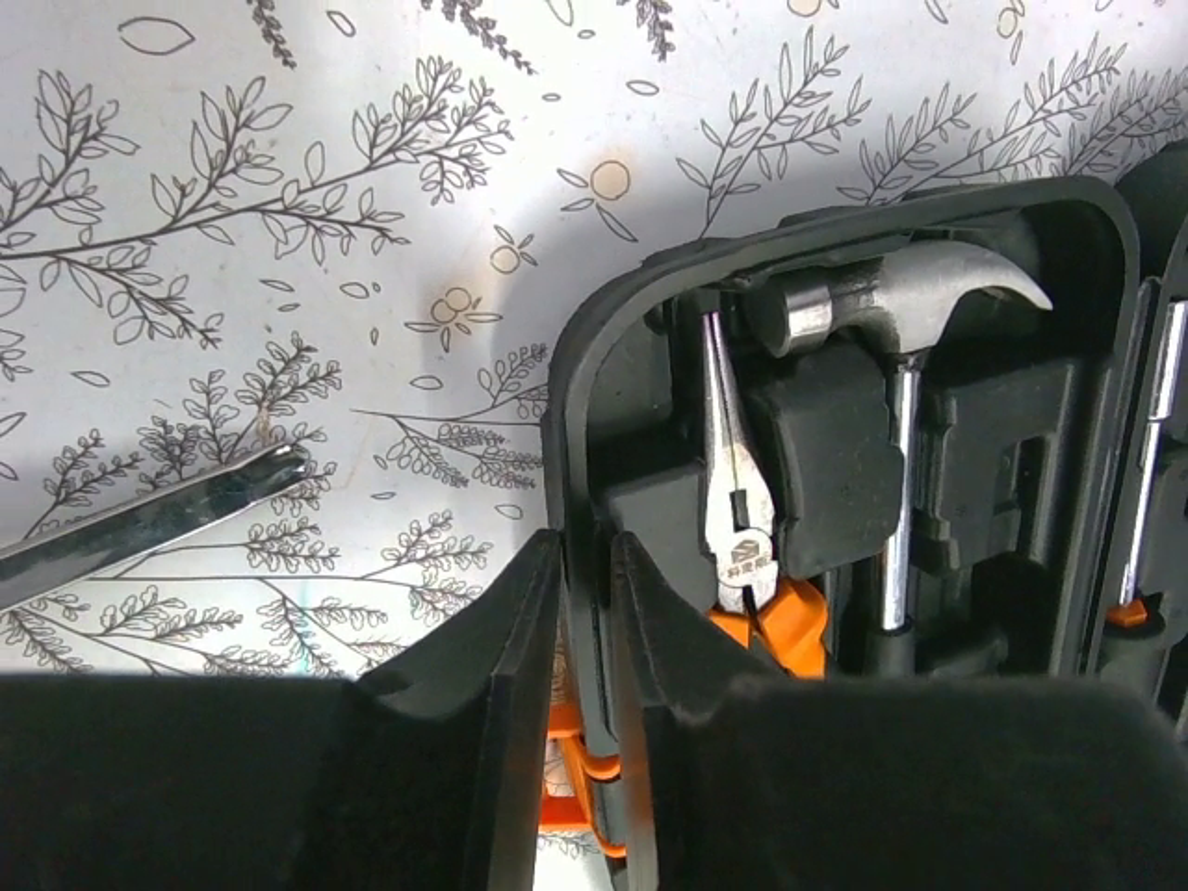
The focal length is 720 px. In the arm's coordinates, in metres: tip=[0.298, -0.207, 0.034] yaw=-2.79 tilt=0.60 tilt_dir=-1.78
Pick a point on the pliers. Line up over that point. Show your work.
Pliers: pixel (786, 611)
Where the gripper would land: (579, 545)
Offset right in the picture ≈ 0.052 m
Offset up in the picture ≈ -0.027 m
Picture right, in the arm's axes = (cos(yaw), sin(yaw)) = (cos(-2.79), sin(-2.79)) = (-0.939, -0.344)
Picture up, in the arm's axes = (-sin(yaw), cos(yaw)) = (0.344, -0.939)
Move = offset right * picture right + offset up * picture up = 0.052 * (-0.939, -0.344) + (-0.027) * (0.344, -0.939) = (-0.058, 0.007) m
Goal = tip + move = (0.298, -0.207) + (-0.058, 0.007) = (0.240, -0.200) m
Distance to move = sqrt((-0.058)^2 + 0.007^2) = 0.058 m
Lined up before the move (within 0.02 m)? 0.058 >= 0.02, so no
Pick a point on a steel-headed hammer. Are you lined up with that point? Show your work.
Steel-headed hammer: pixel (901, 296)
Where the gripper would land: (579, 545)
Offset right in the picture ≈ 0.072 m
Offset up in the picture ≈ 0.047 m
Picture right, in the arm's axes = (cos(yaw), sin(yaw)) = (cos(-2.79), sin(-2.79)) = (-0.939, -0.344)
Picture up, in the arm's axes = (-sin(yaw), cos(yaw)) = (0.344, -0.939)
Move = offset right * picture right + offset up * picture up = 0.072 * (-0.939, -0.344) + 0.047 * (0.344, -0.939) = (-0.051, -0.069) m
Goal = tip + move = (0.298, -0.207) + (-0.051, -0.069) = (0.247, -0.276) m
Distance to move = sqrt((-0.051)^2 + (-0.069)^2) = 0.086 m
Lined up (within 0.02 m)? 0.086 >= 0.02, so no
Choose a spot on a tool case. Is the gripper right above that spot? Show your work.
Tool case: pixel (1042, 403)
Where the gripper would land: (579, 545)
Offset right in the picture ≈ 0.120 m
Offset up in the picture ≈ 0.019 m
Picture right, in the arm's axes = (cos(yaw), sin(yaw)) = (cos(-2.79), sin(-2.79)) = (-0.939, -0.344)
Picture up, in the arm's axes = (-sin(yaw), cos(yaw)) = (0.344, -0.939)
Move = offset right * picture right + offset up * picture up = 0.120 * (-0.939, -0.344) + 0.019 * (0.344, -0.939) = (-0.106, -0.059) m
Goal = tip + move = (0.298, -0.207) + (-0.106, -0.059) = (0.192, -0.266) m
Distance to move = sqrt((-0.106)^2 + (-0.059)^2) = 0.121 m
Lined up (within 0.02 m)? 0.121 >= 0.02, so no
